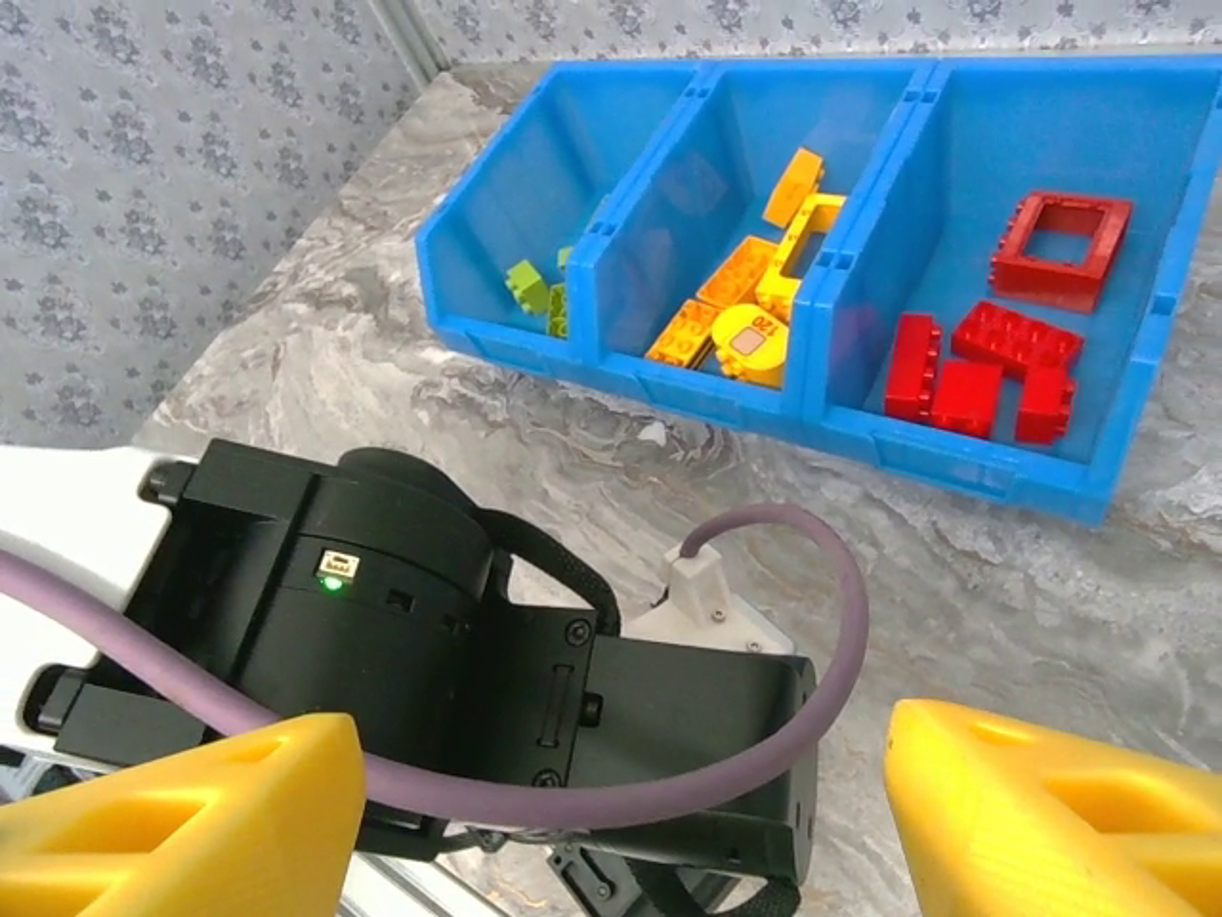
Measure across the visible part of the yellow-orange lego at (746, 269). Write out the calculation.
Actual size: about 6.5 cm
Edges: (714, 307), (771, 242)
Size in pixels = sqrt((771 - 714)^2 + (307 - 242)^2) = 86 px
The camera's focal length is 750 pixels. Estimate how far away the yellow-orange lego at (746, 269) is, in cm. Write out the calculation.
Distance = focal length * actual size / size in pixels = 750 * 6.5 / 86 = 56.7 cm
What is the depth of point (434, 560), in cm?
16.2
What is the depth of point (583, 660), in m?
0.184
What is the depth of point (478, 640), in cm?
19.5
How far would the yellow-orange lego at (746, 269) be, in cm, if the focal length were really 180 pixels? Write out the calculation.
Distance = focal length * actual size / size in pixels = 180 * 6.5 / 86 = 13.6 cm
